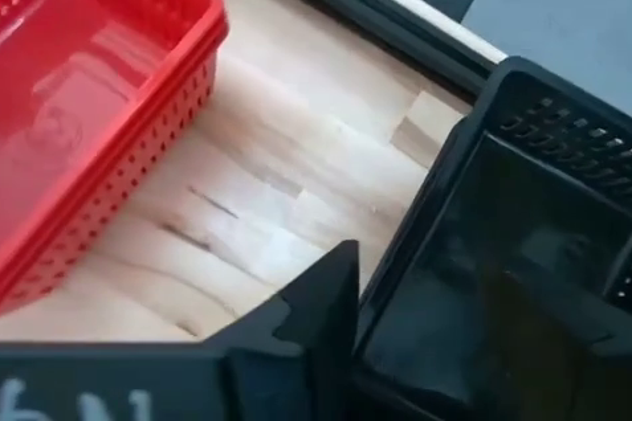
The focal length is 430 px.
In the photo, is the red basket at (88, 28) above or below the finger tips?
above
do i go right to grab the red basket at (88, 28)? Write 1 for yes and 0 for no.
0
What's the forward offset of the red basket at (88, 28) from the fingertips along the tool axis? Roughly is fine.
13 cm
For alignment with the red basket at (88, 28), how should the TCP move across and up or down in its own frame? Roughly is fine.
16 cm left; 6 cm up
